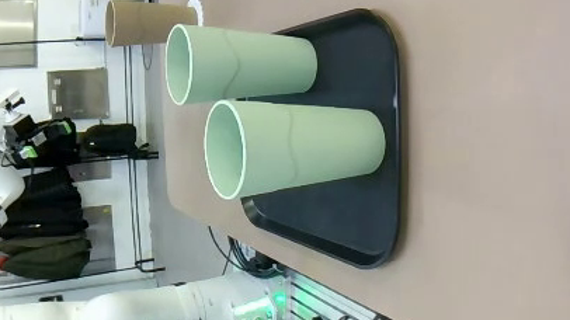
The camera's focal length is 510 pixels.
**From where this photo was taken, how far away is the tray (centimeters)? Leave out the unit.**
55.4

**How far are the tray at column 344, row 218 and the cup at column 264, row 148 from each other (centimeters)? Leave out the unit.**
18.5

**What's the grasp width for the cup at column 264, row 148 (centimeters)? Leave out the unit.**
7.0

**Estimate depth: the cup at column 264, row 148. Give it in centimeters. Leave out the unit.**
41.0

